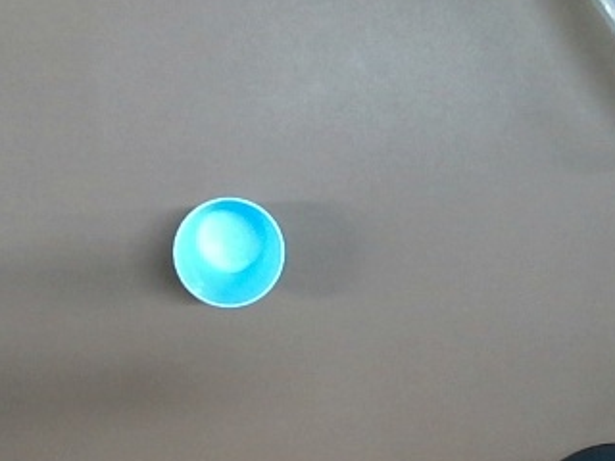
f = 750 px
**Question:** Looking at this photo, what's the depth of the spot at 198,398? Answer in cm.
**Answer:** The depth is 60.5 cm.

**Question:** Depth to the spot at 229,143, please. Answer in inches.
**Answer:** I'd say 23.1 in.

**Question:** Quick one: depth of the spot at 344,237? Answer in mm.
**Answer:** The depth is 601 mm.

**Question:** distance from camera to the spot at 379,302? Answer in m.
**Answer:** The spot at 379,302 sits about 0.609 m away.

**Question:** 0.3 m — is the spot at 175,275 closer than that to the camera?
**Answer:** no

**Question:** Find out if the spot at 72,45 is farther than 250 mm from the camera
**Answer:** yes

